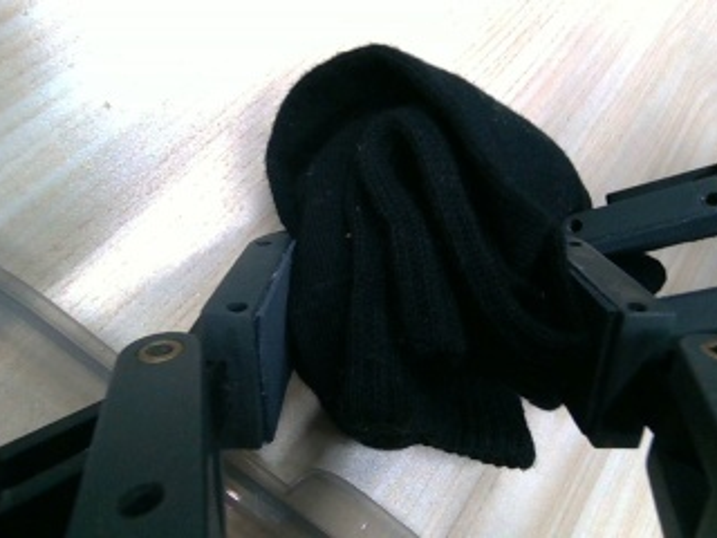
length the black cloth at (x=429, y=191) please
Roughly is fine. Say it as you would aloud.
seven centimetres
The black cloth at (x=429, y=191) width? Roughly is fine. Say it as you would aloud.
five centimetres
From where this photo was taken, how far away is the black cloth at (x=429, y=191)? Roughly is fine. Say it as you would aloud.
eight centimetres
